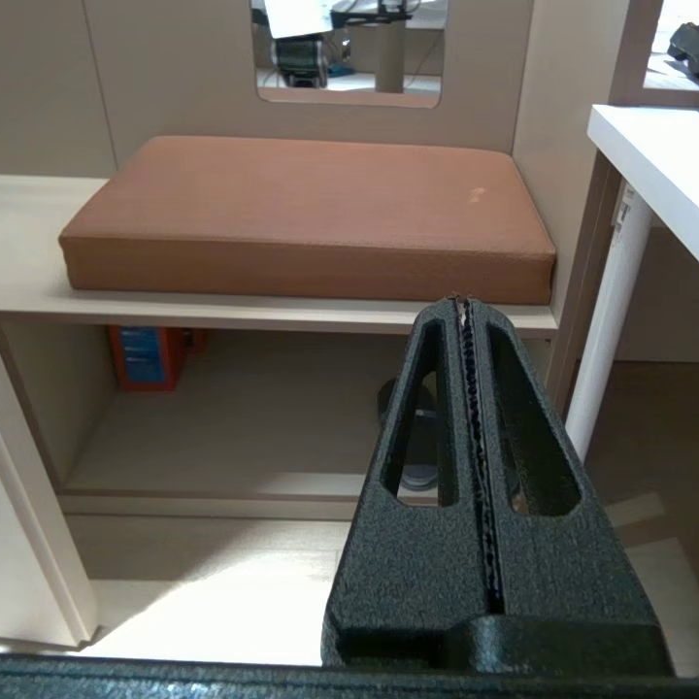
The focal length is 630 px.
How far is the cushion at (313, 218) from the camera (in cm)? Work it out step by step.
Physical span: about 69.3 cm
Opposite edges: (79, 210), (543, 226)
Span in pixels = sqrt((543 - 79)^2 + (226 - 210)^2) = 464 px
Depth = focal length * physical span / span in pixels = 630 * 69.3 / 464 = 94.1 cm
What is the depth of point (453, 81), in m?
1.18
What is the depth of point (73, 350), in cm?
110.1
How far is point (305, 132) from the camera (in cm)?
121.9
